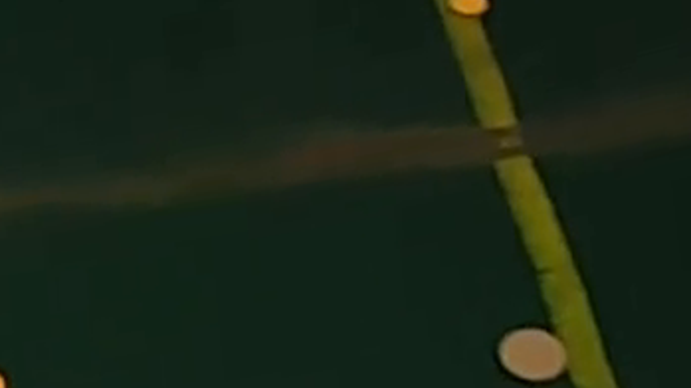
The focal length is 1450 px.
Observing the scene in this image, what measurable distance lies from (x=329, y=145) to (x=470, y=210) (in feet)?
0.307

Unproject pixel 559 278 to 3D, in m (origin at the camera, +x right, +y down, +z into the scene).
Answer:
(0.113, 0.045, 0.777)

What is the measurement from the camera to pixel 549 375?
0.722m

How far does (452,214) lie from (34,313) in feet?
0.769

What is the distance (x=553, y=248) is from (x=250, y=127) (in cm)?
21.1

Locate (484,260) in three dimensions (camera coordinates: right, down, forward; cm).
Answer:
(7.5, 3.6, 79.0)

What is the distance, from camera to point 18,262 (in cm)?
76.8

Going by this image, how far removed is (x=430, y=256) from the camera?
0.795 metres

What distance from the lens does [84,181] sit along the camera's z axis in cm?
84.0

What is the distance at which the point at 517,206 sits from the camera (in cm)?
81.3

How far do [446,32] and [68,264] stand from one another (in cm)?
29.1

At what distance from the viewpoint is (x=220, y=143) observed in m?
0.877

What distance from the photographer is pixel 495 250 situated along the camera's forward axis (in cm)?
79.1

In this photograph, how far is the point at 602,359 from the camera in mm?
739

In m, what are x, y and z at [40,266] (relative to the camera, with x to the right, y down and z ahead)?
(-0.164, 0.039, 0.767)

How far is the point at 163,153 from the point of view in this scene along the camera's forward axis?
0.876 metres

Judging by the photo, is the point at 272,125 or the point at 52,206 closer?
the point at 52,206

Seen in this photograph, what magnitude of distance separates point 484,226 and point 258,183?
127mm

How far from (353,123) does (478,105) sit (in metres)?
0.074
